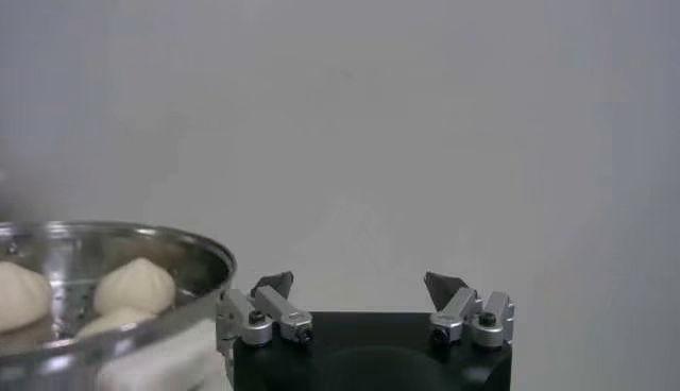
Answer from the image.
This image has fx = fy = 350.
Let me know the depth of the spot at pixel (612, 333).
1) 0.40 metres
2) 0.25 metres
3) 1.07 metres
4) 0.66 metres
1) 0.40 metres
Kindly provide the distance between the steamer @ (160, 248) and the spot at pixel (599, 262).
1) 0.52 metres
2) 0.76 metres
1) 0.52 metres
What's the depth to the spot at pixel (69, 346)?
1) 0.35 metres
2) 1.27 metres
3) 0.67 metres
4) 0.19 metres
4) 0.19 metres
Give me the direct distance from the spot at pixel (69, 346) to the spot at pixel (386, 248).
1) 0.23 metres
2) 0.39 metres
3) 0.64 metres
2) 0.39 metres
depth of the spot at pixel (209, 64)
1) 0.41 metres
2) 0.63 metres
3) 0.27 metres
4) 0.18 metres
2) 0.63 metres
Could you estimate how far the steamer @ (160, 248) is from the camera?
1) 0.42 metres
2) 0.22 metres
1) 0.42 metres
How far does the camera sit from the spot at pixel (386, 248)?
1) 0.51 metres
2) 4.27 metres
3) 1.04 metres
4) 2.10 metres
1) 0.51 metres
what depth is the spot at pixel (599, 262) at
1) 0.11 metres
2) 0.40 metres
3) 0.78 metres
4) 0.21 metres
2) 0.40 metres
